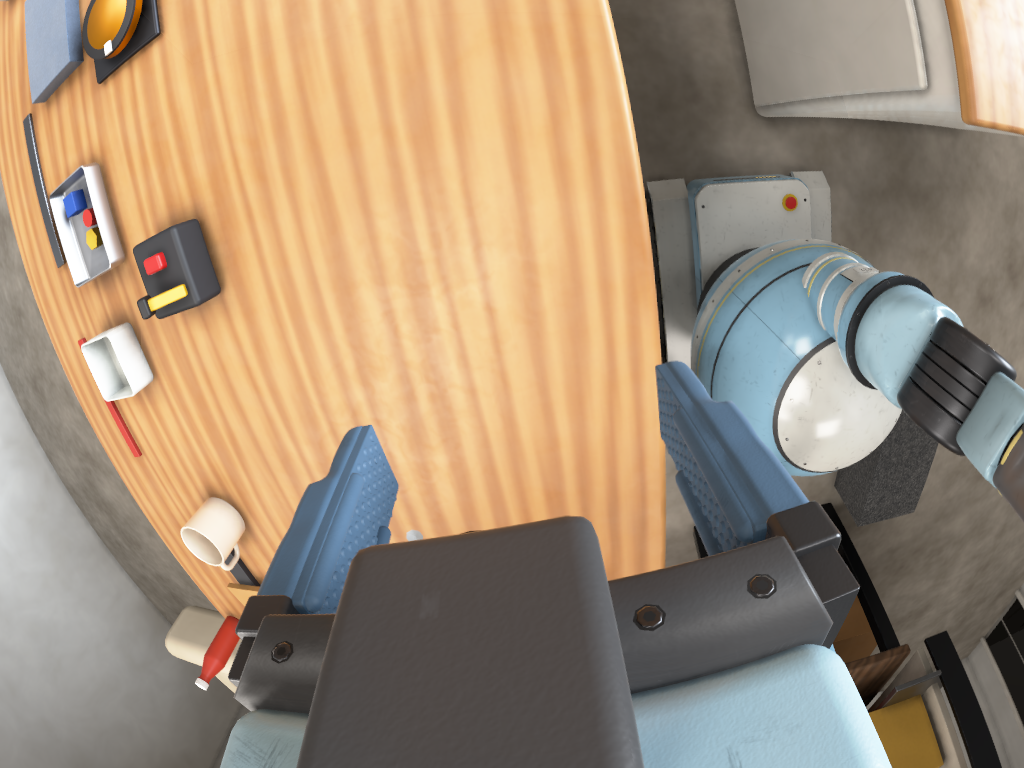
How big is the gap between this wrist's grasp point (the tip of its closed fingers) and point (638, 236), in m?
0.37

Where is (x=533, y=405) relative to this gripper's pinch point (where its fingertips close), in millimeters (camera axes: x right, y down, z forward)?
(24, 10, 415)

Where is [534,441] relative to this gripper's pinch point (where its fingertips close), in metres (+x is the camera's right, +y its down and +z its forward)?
(0.026, 0.057, 0.440)

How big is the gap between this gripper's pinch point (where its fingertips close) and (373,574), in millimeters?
108

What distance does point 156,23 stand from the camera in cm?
36.0

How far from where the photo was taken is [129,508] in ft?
8.04

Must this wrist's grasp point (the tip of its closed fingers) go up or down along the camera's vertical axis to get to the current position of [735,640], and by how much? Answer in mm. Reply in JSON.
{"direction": "down", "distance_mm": 20}

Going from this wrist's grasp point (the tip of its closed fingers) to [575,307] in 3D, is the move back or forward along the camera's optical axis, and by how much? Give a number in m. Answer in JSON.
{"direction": "forward", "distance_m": 0.350}

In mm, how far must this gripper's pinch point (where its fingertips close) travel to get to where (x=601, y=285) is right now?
367

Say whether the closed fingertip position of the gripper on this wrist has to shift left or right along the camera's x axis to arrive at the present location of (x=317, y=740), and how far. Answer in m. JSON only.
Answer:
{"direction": "left", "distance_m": 0.020}

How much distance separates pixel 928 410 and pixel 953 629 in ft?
13.16

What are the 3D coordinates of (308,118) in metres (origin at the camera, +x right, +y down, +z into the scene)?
(-0.224, -0.293, 0.433)

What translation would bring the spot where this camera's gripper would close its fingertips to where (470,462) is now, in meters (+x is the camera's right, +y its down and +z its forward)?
(-0.058, 0.089, 0.469)

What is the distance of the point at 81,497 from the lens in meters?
2.57

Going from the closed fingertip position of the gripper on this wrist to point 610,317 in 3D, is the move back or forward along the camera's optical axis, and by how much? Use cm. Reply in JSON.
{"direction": "forward", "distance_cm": 35.0}

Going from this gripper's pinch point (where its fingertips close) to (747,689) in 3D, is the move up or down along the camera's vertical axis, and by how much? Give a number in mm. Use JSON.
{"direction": "down", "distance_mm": 23}

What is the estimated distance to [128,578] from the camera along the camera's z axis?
3.01 m

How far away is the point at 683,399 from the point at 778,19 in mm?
1169

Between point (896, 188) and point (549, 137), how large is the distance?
1.47m

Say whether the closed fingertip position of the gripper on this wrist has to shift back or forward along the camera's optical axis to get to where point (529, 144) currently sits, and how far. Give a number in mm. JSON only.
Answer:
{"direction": "forward", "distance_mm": 272}
